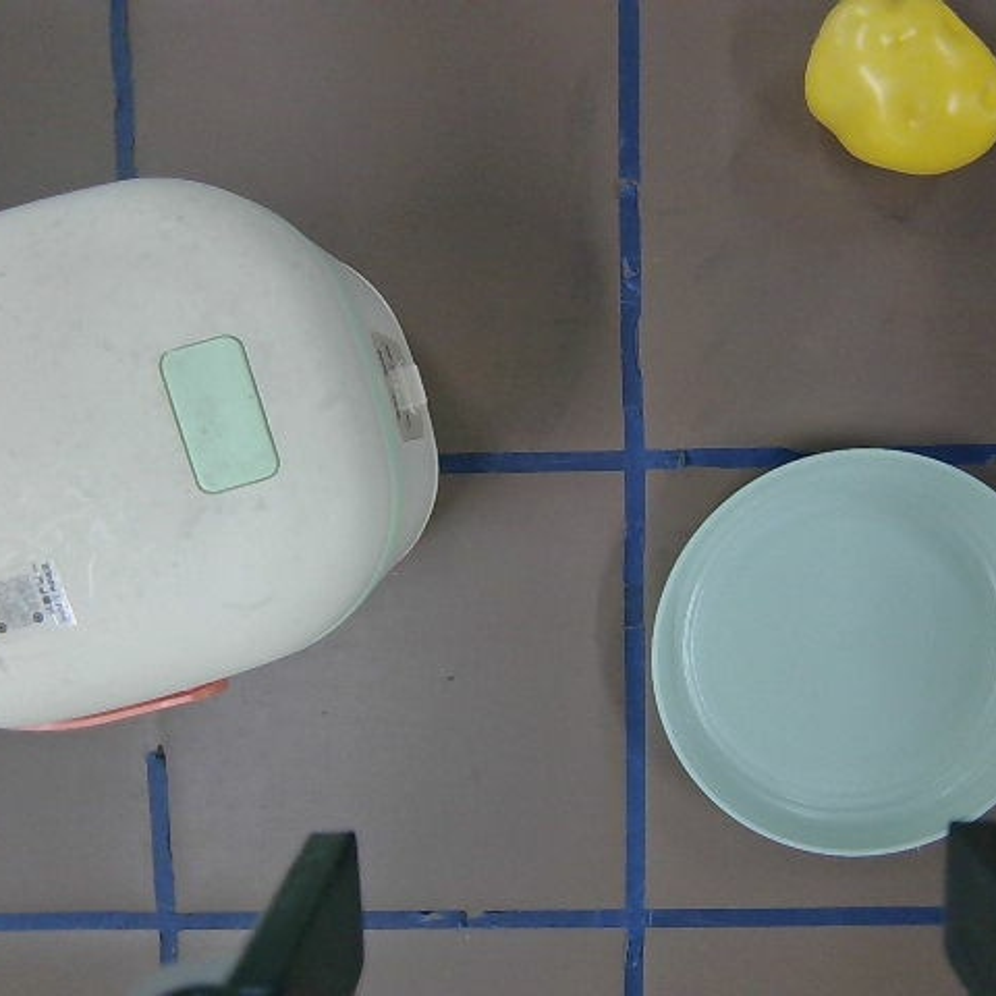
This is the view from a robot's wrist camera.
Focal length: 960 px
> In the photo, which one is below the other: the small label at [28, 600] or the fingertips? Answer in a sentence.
In the photo, the fingertips are below the small label at [28, 600].
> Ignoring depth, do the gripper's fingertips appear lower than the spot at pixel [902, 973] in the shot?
No.
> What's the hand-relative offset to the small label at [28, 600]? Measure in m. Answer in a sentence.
The TCP reaches the small label at [28, 600] after a tool-frame translation of 0.184m to the left, 0.013m up and 0.143m forward.
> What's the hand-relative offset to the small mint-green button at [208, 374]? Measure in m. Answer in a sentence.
The TCP reaches the small mint-green button at [208, 374] after a tool-frame translation of 0.125m to the left, 0.084m up and 0.142m forward.
